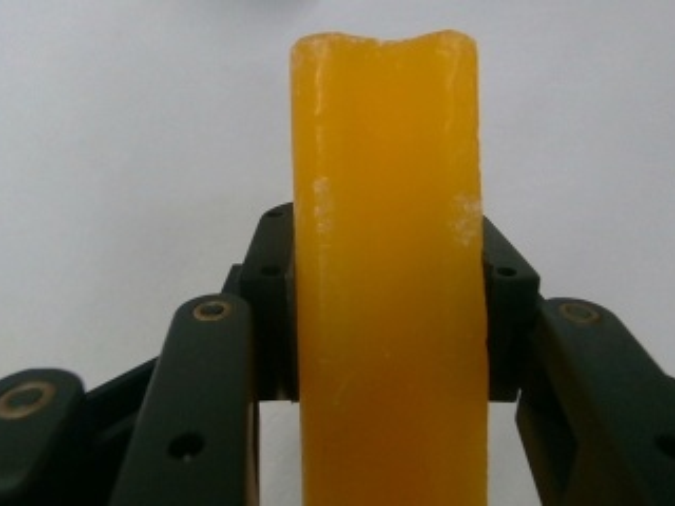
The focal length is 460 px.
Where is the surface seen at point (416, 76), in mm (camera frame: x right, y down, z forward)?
(14, -30, 79)

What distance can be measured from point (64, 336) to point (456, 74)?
0.19 metres

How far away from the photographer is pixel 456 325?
7.8 centimetres

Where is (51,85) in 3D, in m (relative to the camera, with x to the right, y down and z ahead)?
(-0.125, -0.073, 0.199)

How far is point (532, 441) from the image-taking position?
0.249ft

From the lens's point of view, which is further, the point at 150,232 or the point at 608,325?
the point at 150,232

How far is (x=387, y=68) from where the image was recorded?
0.260ft

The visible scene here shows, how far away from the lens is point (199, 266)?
0.625ft

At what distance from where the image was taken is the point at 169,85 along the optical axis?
0.20 metres

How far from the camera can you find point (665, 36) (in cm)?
18.9

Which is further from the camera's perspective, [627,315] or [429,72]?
[627,315]

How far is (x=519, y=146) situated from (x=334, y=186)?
0.14 metres

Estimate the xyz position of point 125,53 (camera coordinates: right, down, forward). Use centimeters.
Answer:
(-9.2, -8.7, 19.9)

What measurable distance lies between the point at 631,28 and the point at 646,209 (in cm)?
7.7

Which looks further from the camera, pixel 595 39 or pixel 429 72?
pixel 595 39

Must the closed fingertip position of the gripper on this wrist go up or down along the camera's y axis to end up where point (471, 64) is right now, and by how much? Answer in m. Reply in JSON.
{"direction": "up", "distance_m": 0.029}

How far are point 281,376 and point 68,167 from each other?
165 millimetres

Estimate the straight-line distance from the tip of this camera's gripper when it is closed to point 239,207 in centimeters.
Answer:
9.7

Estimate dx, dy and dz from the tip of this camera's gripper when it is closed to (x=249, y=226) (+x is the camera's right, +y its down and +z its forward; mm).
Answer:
(-42, -6, 83)

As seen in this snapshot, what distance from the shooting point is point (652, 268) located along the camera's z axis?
0.601ft

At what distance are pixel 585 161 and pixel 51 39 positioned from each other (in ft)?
0.77

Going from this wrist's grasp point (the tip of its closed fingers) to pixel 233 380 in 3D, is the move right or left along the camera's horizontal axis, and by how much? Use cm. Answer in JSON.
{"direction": "left", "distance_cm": 1.9}

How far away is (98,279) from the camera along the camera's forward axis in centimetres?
19.2

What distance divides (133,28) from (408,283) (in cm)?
18.9

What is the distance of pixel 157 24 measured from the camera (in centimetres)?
19.9
